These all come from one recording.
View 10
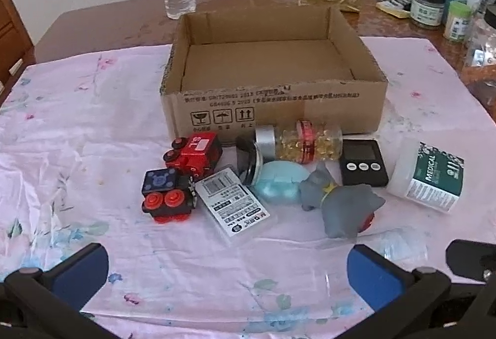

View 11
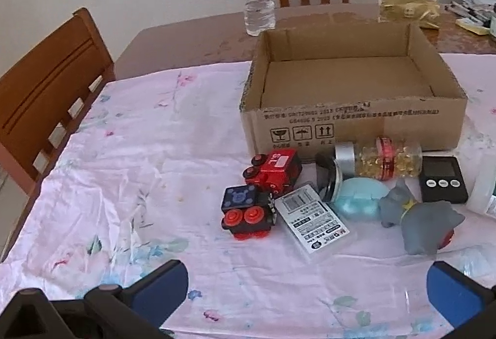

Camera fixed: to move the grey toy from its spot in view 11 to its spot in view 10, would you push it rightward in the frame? no
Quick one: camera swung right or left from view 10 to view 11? left
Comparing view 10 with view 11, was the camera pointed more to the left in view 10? no
